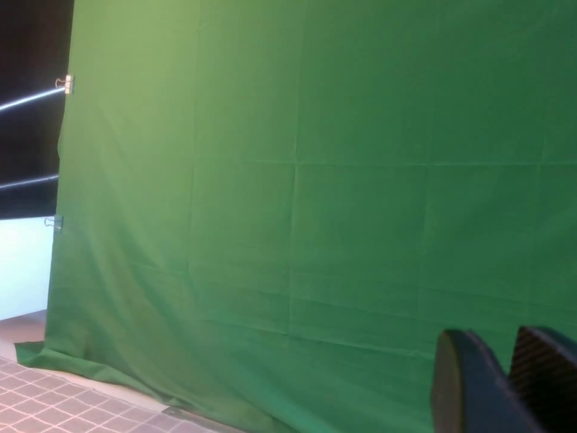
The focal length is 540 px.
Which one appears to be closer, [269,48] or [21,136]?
[269,48]

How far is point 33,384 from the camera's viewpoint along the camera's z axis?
0.959 metres

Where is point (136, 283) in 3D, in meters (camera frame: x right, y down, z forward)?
(-0.264, 0.116, 0.949)

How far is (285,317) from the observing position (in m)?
0.817

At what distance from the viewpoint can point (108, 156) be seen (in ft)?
3.192

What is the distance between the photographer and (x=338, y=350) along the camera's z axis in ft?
2.555

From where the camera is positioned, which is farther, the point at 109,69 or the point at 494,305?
the point at 109,69

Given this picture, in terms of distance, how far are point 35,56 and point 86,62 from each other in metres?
0.165

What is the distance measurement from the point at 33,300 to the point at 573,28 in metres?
1.105

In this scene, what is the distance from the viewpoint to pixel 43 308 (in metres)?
1.198

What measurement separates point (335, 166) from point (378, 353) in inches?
10.56

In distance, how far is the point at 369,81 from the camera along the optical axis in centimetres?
74.3

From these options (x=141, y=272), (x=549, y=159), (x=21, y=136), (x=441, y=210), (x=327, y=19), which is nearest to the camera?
(x=549, y=159)

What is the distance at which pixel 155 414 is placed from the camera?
88.0cm

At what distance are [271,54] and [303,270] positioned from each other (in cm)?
32.2

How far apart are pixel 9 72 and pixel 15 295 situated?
0.454 m

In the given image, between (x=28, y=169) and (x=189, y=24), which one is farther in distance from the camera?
(x=28, y=169)

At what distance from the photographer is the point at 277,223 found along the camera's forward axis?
818 mm

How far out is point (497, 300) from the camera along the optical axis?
67.6cm

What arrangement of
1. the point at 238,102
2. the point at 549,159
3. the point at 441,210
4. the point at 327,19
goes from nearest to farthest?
1. the point at 549,159
2. the point at 441,210
3. the point at 327,19
4. the point at 238,102

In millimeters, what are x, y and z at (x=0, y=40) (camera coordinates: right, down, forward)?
(-554, -339, 1070)

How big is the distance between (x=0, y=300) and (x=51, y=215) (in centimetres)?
21.1

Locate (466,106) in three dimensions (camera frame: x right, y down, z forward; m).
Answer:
(0.223, -0.138, 0.686)
